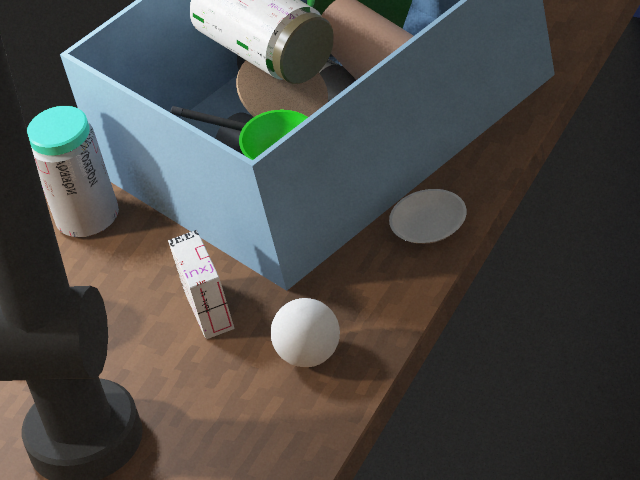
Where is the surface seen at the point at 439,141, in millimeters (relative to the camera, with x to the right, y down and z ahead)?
(123, -102, 2578)

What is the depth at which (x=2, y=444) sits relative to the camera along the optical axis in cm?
242.4

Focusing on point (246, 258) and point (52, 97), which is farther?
point (52, 97)

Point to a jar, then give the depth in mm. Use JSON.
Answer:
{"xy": [269, 34], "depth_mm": 2517}

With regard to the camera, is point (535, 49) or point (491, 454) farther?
point (491, 454)

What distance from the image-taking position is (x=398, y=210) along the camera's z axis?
2543mm

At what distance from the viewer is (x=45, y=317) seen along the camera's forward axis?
225.4cm

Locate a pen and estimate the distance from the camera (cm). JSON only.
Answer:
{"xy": [207, 118], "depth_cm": 255.4}

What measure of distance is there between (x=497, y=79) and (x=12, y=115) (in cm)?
64.3

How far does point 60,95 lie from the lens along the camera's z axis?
4.353m

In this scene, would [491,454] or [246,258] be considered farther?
[491,454]

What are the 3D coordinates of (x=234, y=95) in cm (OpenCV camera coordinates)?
(-9.4, -15.9, 274.1)

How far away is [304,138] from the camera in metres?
2.428

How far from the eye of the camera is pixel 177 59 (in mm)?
2691

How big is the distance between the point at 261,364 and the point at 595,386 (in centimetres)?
127.3

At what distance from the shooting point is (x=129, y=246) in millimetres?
2598

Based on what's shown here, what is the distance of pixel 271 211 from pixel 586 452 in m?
1.220

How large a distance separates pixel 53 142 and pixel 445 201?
1.323ft

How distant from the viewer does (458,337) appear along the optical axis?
12.288 feet
